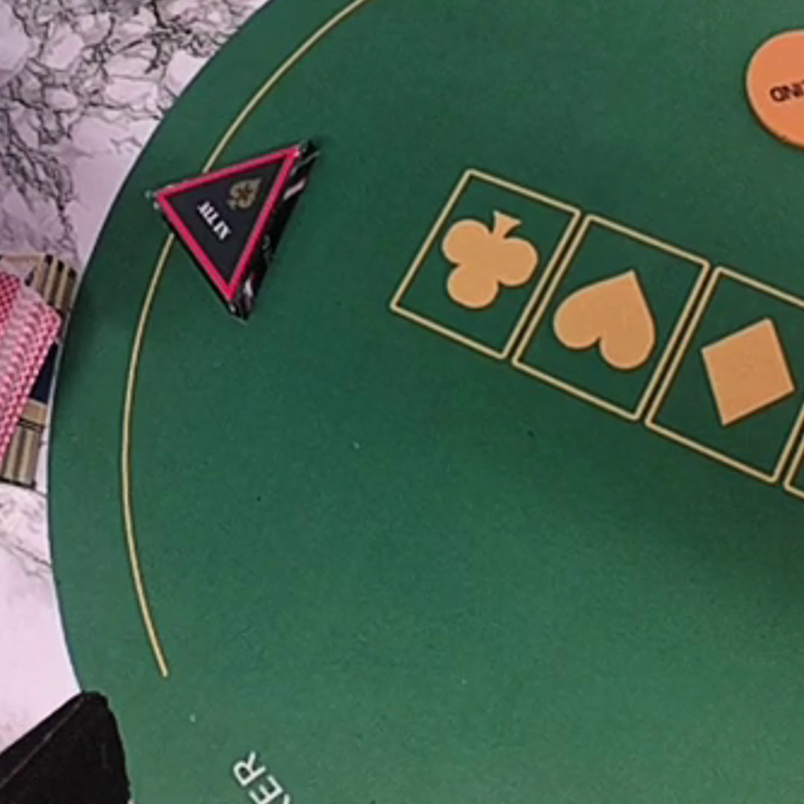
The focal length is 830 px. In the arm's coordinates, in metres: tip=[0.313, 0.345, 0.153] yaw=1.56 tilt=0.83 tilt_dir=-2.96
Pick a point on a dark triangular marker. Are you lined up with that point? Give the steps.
Dark triangular marker: at (227, 215)
Where the gripper would land, going straight down: (577, 678)
Gap right in the picture ~ -0.116 m
Gap up in the picture ~ 0.155 m
Picture right, in the arm's axes = (cos(yaw), sin(yaw)) = (cos(1.56), sin(1.56)) = (0.011, 1.000)
Picture up, in the arm's axes = (-sin(yaw), cos(yaw)) = (-1.000, 0.011)
Move = gap right * picture right + gap up * picture up = -0.116 * (0.011, 1.000) + 0.155 * (-1.000, 0.011) = (-0.156, -0.114) m
New position = tip + move = (0.313, 0.345) + (-0.156, -0.114) = (0.157, 0.231) m
Length of the move = sqrt((-0.156)**2 + (-0.114)**2) = 0.193 m
Lined up (within 0.02 m)? 0.193 >= 0.02, so no
